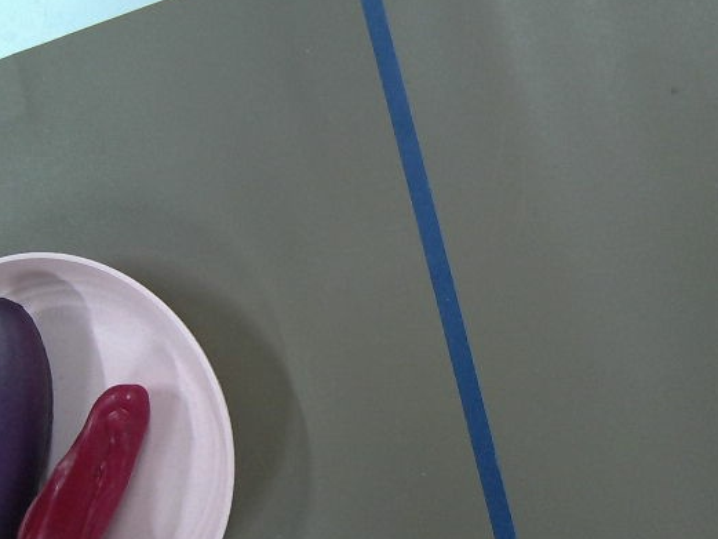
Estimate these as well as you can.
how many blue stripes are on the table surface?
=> one
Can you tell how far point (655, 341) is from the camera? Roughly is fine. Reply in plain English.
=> The range from the camera to point (655, 341) is 286 mm.
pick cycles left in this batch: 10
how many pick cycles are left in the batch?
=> There are 10 pick cycles left.
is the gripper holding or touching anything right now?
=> nothing that can be seen
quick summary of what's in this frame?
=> A pale pink plate at the lower left holds a red pepper-like item and a dark purple item, on a grey-brown surface with a blue stripe running across it.
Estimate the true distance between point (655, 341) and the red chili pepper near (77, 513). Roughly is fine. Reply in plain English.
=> Between point (655, 341) and the red chili pepper near (77, 513), the distance is 285 mm.
